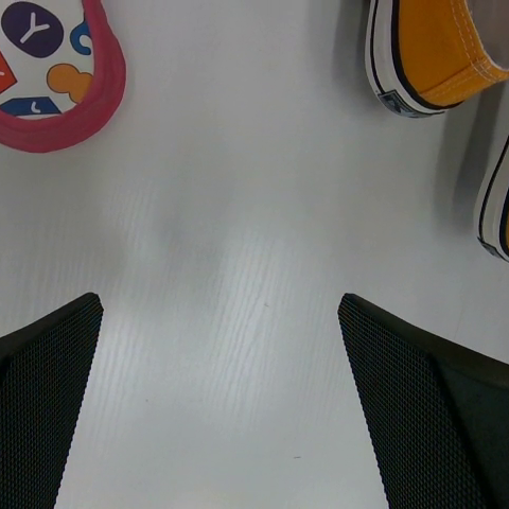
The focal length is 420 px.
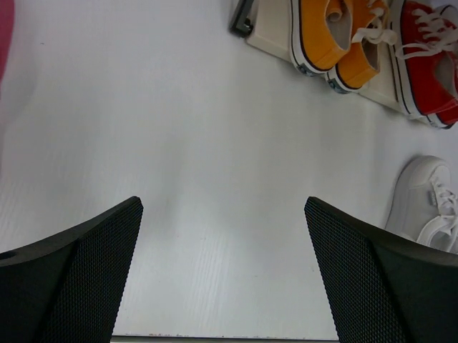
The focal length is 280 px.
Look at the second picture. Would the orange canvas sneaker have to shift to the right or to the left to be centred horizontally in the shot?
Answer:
left
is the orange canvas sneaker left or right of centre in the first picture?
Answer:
right
